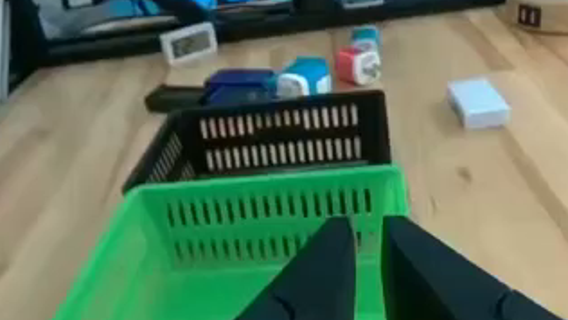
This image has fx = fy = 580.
distance camera to the spot at 137,227 - 326 millimetres
the spot at 559,202 distance from lens - 353 millimetres
the spot at 239,295 camera depth - 328 millimetres
real distance the spot at 114,80 to the spot at 137,227 - 393 millimetres
real distance the spot at 20,297 to the spot at 239,295 - 137 millimetres
measured depth of the spot at 114,80 - 681 millimetres
camera range to the spot at 150,247 - 335 millimetres
